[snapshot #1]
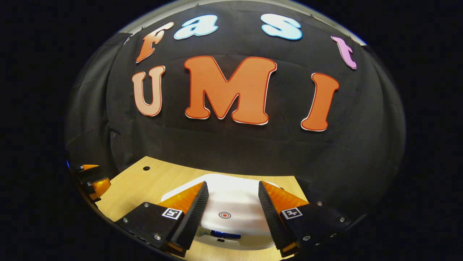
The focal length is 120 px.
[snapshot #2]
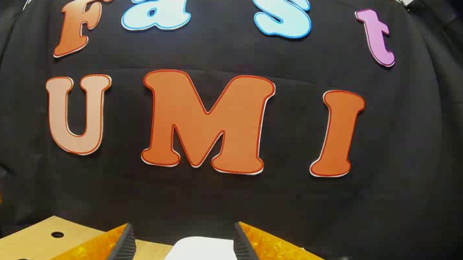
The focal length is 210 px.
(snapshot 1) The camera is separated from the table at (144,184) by 45.7 centimetres.
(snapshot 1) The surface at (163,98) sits 46.0 centimetres from the camera.
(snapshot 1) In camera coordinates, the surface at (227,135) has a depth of 49.8 centimetres.
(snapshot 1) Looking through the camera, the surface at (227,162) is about 58.1 centimetres away.
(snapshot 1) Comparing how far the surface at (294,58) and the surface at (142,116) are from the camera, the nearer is the surface at (294,58).
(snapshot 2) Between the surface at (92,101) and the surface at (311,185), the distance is 72.8 centimetres.
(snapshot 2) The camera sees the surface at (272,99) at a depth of 53.7 centimetres.
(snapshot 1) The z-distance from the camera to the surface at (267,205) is 8.9 centimetres.
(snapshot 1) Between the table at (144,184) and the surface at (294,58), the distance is 98.9 centimetres.
